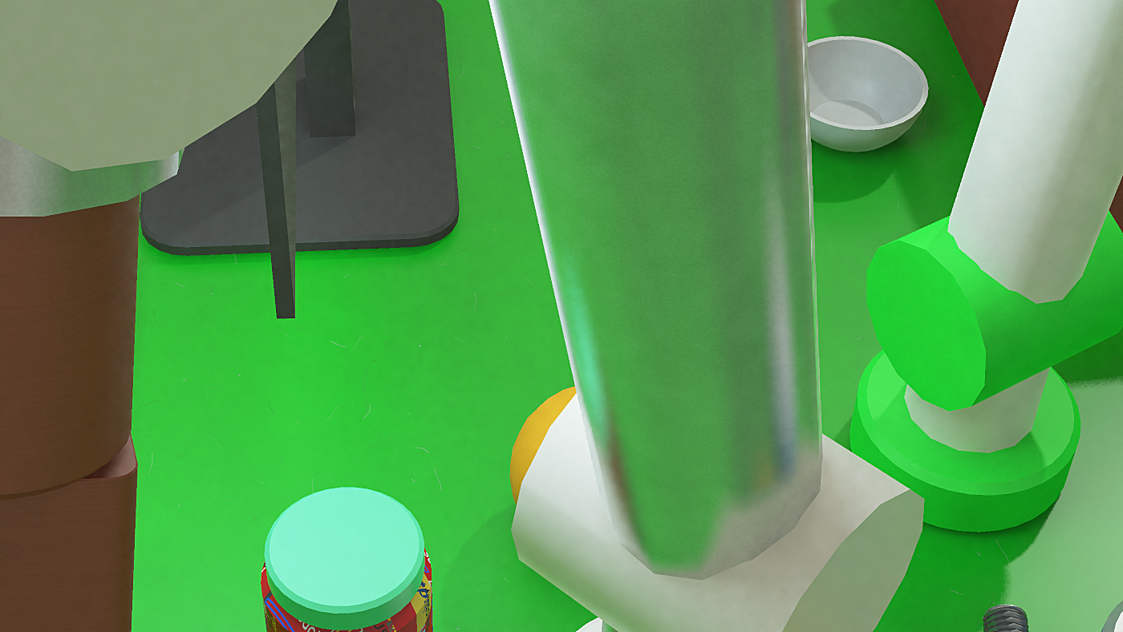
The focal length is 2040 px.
Compared with the jar at (346, 566), is pixel (883, 181) farther from the camera? Return a boolean.
true

Camera distance of the bowl at (861, 93)? Tell me briefly.
I'd estimate 46.4 inches.

please estimate depth for the monitor at (345, 151)
Tell me briefly.
Roughly 44.3 inches from the viewpoint.

